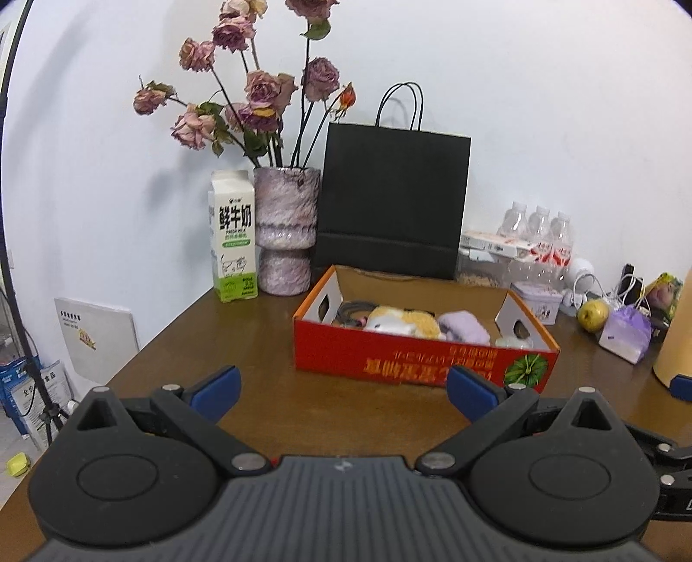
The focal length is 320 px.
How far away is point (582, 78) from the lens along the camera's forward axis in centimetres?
48.2

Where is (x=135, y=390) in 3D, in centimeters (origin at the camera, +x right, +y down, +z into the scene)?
(-24.5, 12.1, 30.7)

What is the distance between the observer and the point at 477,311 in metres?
0.550

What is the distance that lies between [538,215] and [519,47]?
1.296 ft

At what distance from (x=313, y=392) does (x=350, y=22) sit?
0.701 meters

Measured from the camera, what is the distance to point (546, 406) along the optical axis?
8.3cm

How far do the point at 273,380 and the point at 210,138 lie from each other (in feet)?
1.240

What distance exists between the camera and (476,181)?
0.612m

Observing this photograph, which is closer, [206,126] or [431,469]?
[431,469]

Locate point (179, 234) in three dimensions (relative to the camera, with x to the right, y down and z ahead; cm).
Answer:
(-39.9, -12.8, 70.3)

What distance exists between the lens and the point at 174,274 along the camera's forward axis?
739 millimetres

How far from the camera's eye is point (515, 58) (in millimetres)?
499

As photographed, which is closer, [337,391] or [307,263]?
[337,391]

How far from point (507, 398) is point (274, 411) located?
270mm

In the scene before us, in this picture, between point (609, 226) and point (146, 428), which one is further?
point (609, 226)

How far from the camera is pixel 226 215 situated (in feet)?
1.679

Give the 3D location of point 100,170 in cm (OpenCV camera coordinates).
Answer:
(-67.2, -32.0, 65.7)

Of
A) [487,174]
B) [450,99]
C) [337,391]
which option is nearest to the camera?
[337,391]

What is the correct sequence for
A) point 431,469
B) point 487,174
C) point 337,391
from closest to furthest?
point 431,469 < point 337,391 < point 487,174

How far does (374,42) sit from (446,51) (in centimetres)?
15.3

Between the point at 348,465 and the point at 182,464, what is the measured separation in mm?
34

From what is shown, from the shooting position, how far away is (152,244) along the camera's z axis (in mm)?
718

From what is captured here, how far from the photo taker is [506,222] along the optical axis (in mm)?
626
